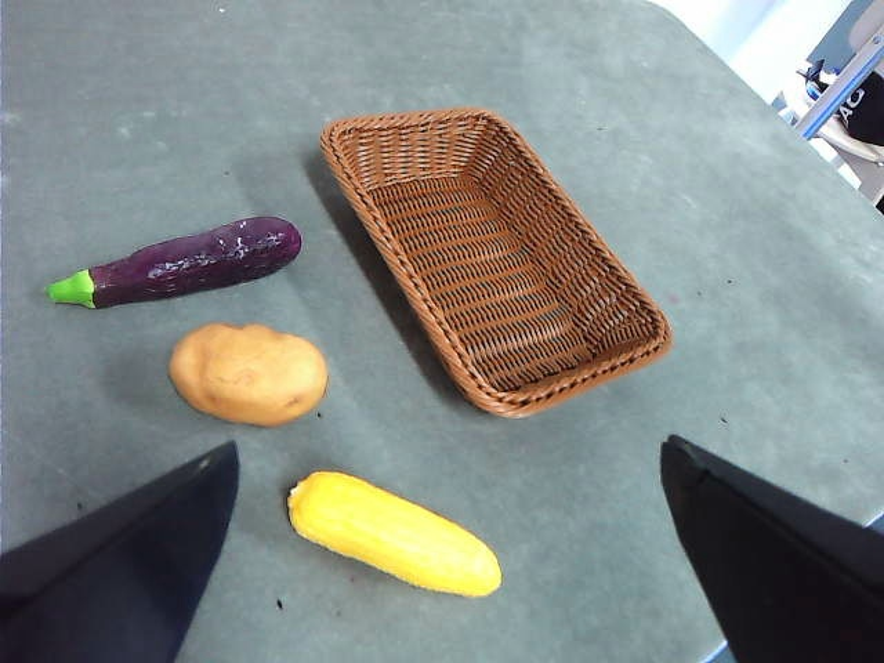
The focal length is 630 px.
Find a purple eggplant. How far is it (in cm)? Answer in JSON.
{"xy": [184, 261], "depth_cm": 43.5}
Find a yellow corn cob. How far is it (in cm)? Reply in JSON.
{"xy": [394, 531], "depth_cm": 36.5}
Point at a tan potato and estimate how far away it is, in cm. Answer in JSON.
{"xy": [250, 375], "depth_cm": 37.5}
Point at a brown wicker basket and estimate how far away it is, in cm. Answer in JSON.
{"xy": [486, 252], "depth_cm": 57.2}
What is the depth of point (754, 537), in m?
0.100
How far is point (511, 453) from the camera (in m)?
0.466
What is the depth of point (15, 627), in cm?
7.2
